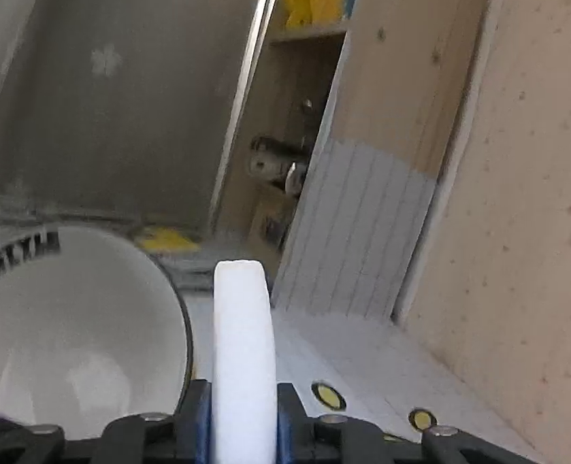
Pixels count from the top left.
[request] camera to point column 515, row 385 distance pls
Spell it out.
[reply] thirty-six centimetres
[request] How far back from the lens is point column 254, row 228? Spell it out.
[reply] sixty-one centimetres
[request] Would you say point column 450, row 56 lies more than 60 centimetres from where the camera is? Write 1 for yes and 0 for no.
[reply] 0
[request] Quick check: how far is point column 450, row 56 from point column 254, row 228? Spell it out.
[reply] thirty centimetres
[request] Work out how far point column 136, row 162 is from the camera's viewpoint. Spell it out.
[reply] fifty-eight centimetres
